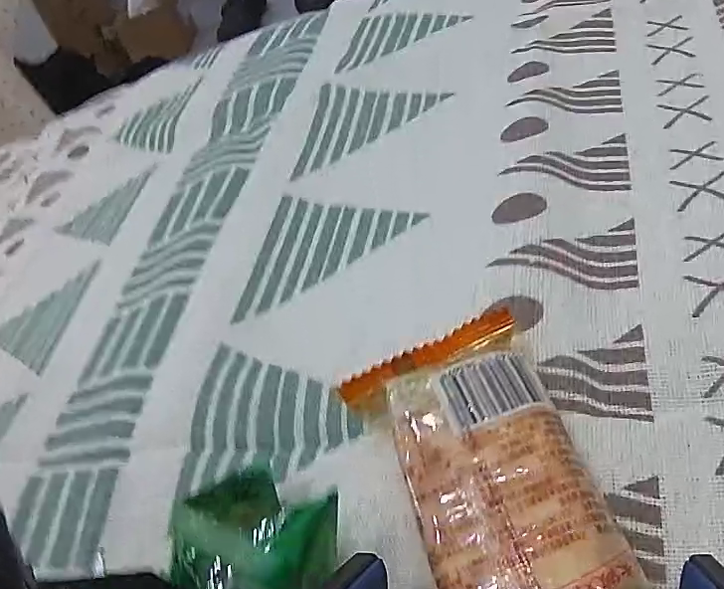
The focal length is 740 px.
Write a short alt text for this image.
Two wrapped items, one with orange and one in green, rest on a patterned white cloth.
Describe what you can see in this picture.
A clear and orange snack-like packet with a barcode and a shiny green wrapped item lie on a white cloth printed with green and brown geometric patterns, with some dark items and a brown box in the background.
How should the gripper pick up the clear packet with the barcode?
Grip it gently across its sides so that the contents aren't crushed and the wrapper doesn't tear.
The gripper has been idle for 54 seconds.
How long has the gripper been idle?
It has been idle for 54 seconds.
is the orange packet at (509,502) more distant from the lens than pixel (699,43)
no
